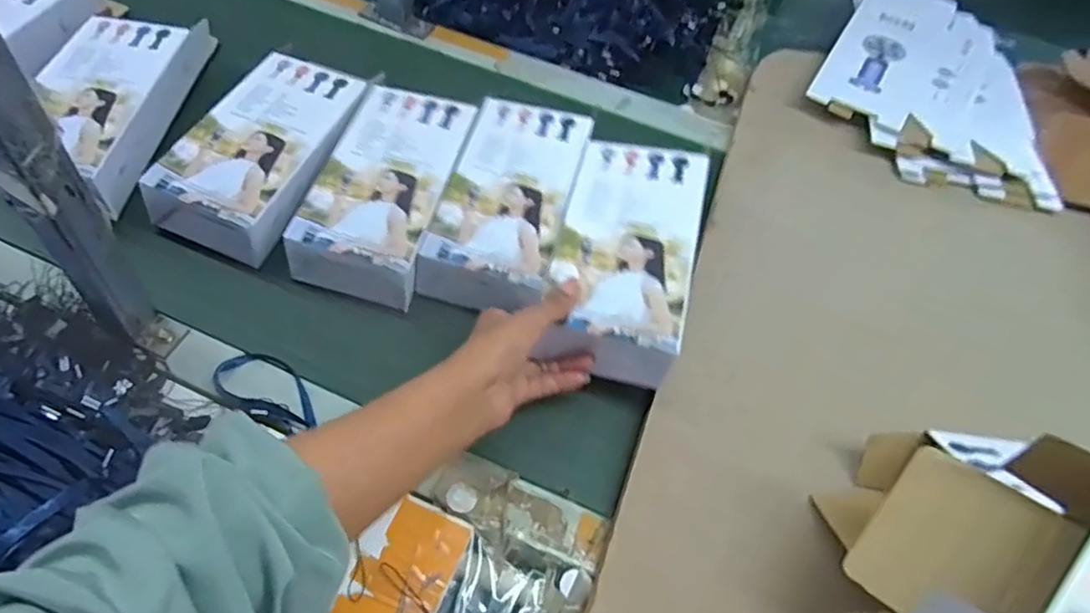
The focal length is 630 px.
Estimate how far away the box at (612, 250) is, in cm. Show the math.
Edge pixels: (641, 145), (603, 379)
Actual size ≈ 17.9 cm
Apparent size = √((641 - 603)² + (379 - 145)²) = 237 px
Distance from the camera = focal length · actual size / apparent size = 630 · 17.9 / 237 = 47.6 cm
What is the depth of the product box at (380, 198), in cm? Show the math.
Edge pixels: (410, 92), (339, 293)
Actual size ≈ 18.0 cm
Apparent size = √((410 - 339)² + (293 - 92)²) = 213 px
Distance from the camera = focal length · actual size / apparent size = 630 · 18.0 / 213 = 53.2 cm
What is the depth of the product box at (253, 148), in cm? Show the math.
Edge pixels: (301, 59), (191, 243)
Actual size ≈ 18.3 cm
Apparent size = √((301 - 191)² + (243 - 59)²) = 214 px
Distance from the camera = focal length · actual size / apparent size = 630 · 18.3 / 214 = 53.9 cm
